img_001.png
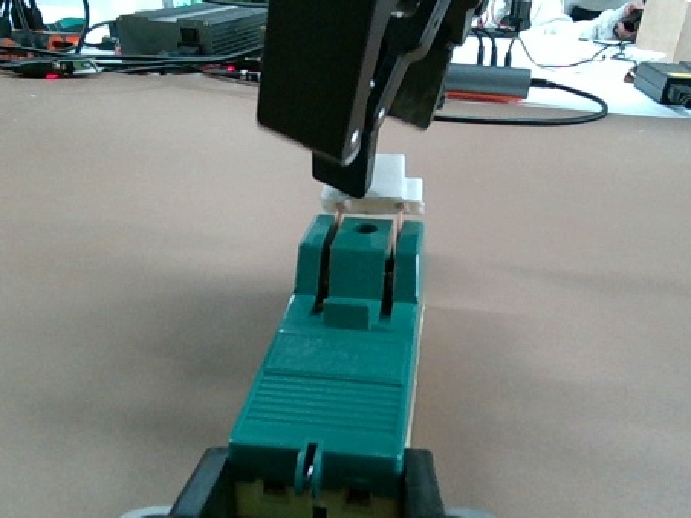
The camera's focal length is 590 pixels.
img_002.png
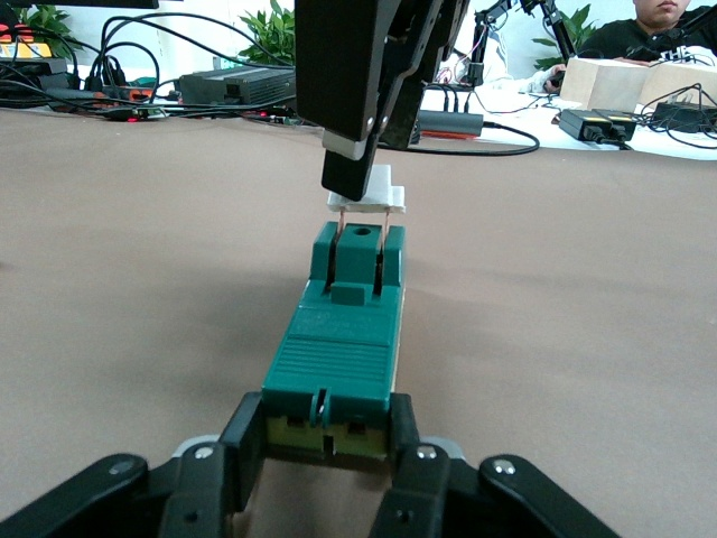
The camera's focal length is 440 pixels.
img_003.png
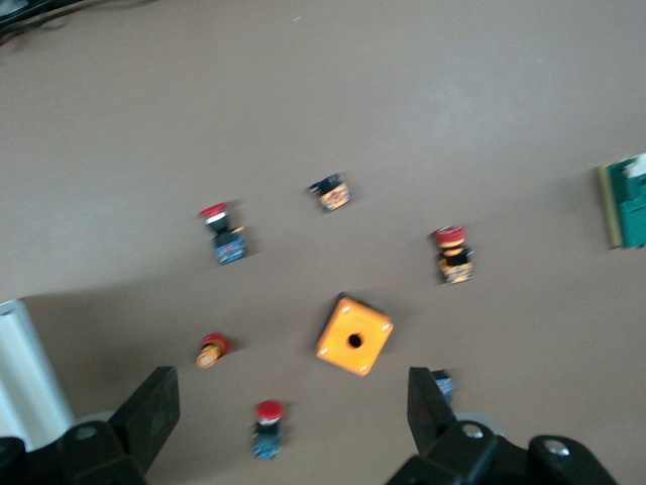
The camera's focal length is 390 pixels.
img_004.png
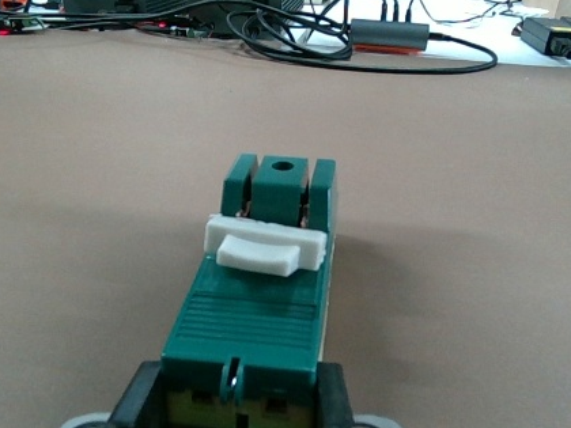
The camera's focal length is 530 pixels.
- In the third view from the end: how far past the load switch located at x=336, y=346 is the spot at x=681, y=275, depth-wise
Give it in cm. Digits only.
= 12.0
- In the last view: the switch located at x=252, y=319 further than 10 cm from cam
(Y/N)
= Y.
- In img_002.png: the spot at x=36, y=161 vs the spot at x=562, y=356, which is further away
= spot at x=36, y=161
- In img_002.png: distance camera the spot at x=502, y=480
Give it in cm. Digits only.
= 10.4
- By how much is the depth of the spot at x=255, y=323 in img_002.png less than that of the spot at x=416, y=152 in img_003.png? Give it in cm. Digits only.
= 31.3
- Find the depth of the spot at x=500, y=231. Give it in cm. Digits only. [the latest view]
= 26.3
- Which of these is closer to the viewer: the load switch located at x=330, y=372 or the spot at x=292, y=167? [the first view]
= load switch located at x=330, y=372
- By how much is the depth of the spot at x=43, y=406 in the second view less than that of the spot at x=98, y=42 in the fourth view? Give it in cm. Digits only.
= 43.3
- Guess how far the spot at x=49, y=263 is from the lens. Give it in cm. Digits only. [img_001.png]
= 28.0
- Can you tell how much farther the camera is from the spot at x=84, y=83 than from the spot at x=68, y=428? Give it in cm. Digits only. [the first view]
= 44.8
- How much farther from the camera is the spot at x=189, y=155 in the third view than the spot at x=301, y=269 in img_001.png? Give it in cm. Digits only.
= 32.6
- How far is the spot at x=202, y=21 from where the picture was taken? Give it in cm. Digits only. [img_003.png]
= 49.6
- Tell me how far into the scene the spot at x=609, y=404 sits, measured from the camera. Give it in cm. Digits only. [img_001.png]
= 19.7
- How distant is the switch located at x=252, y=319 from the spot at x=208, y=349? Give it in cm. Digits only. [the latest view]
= 1.6
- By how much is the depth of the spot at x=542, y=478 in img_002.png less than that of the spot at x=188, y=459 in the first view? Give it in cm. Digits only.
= 6.9
